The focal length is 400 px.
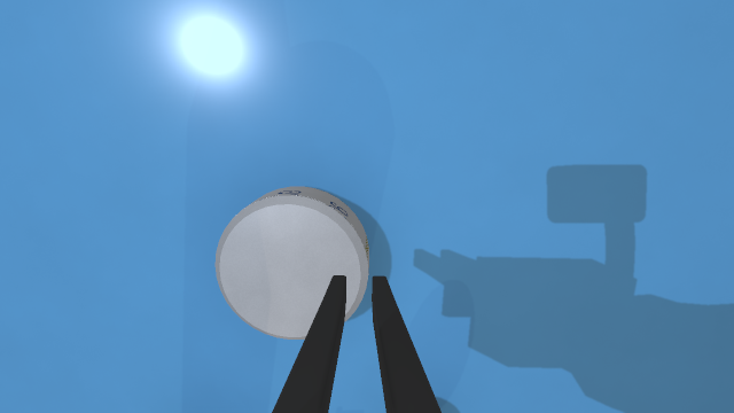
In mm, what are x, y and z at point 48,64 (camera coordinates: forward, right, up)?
(231, -183, 82)

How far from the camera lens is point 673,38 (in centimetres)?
21.8

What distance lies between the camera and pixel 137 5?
0.730 feet

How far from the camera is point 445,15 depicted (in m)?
0.219

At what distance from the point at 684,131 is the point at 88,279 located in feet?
1.225

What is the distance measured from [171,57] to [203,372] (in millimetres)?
203

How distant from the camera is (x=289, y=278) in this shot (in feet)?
0.717

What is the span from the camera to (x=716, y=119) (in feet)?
0.744

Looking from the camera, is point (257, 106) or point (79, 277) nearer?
point (257, 106)

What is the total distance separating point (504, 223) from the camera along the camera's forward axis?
0.800ft

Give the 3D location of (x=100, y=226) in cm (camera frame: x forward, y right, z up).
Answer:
(25.2, -16.8, -1.3)

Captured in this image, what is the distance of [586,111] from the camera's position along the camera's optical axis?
0.228m

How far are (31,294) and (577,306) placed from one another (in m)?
0.354

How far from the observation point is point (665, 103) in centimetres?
22.6

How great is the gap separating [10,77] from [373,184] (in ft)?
0.721

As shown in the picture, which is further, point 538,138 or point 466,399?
point 466,399

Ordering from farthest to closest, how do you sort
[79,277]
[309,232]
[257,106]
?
[79,277] > [257,106] > [309,232]
